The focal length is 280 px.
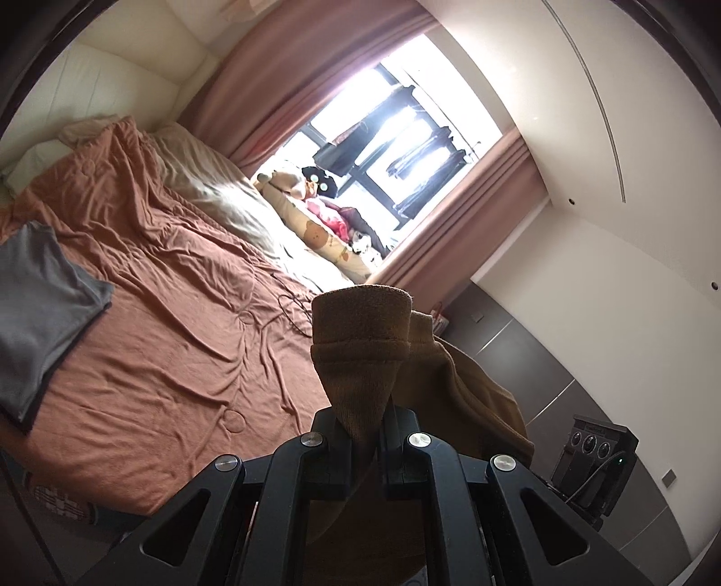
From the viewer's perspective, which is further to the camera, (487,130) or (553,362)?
(487,130)

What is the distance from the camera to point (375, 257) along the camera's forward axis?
7.273 feet

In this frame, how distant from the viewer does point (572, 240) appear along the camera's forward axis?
70.06 inches

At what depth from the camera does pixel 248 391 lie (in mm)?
570

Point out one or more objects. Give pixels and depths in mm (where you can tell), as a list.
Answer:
- rumpled rust-brown sheet (180,316): 565 mm
- folded grey garment (41,316)
- small brown knitted garment (361,352): 89 mm

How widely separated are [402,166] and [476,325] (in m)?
1.450

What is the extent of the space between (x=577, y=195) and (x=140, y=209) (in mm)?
2643

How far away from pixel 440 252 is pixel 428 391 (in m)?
2.031

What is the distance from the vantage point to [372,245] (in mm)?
2226

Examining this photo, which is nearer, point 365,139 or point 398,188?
point 365,139

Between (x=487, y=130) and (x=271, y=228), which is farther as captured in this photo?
(x=487, y=130)

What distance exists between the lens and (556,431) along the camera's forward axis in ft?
4.158

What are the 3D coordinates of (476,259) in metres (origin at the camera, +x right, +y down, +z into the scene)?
(0.967, -0.443, 2.175)

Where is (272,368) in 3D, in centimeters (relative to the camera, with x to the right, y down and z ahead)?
(-23.9, 15.0, 70.7)

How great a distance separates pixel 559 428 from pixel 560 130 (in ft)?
6.220

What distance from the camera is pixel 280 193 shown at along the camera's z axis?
1624 mm

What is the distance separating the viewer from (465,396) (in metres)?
0.126

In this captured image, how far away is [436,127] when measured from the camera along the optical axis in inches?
77.74
